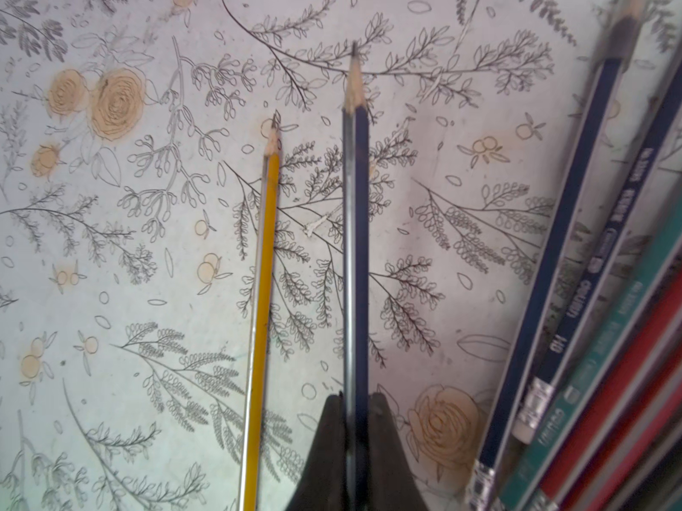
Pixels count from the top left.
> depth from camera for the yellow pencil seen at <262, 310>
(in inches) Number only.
4.9
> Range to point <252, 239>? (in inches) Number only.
5.3
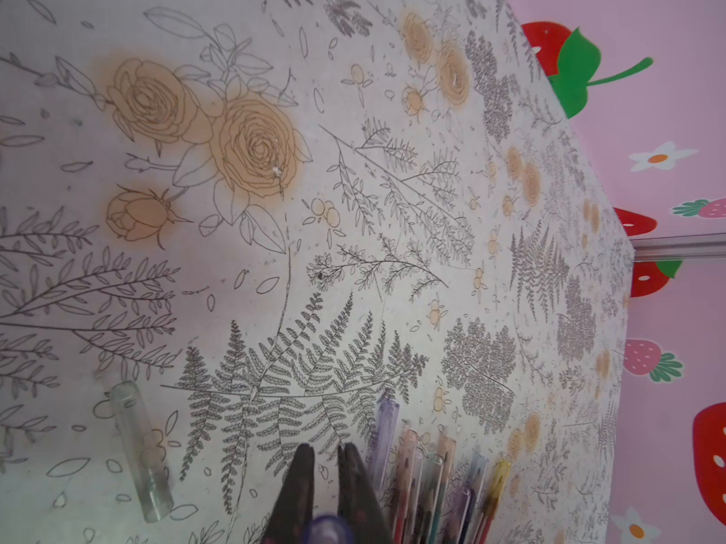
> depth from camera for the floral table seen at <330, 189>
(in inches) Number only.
6.4
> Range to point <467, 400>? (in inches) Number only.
9.9
